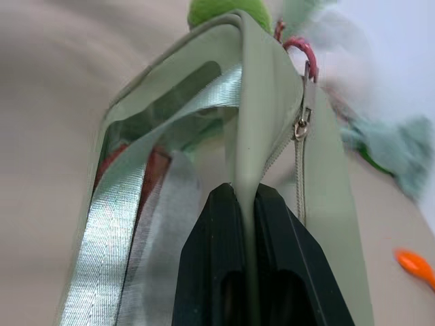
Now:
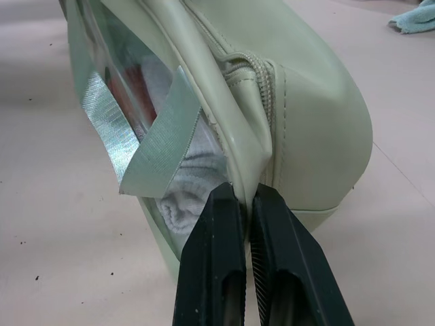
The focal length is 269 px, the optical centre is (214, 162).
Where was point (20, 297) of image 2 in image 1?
out of view
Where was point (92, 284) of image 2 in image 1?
out of view
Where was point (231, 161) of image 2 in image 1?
moved
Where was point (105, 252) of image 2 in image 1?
out of view
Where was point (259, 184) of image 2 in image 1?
on the gripper
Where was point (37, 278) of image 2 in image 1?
out of view
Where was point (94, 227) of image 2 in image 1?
out of view
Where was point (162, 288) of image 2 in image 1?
out of view
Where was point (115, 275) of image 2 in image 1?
out of view
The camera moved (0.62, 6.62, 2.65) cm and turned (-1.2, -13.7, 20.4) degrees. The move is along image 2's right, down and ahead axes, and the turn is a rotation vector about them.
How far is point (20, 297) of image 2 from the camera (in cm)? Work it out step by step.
In image 1: out of view, so can't triangulate
Depth by eye ≈ 17.3 cm
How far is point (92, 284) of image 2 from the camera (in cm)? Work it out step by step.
In image 1: out of view, so can't triangulate
Depth by eye ≈ 18.1 cm
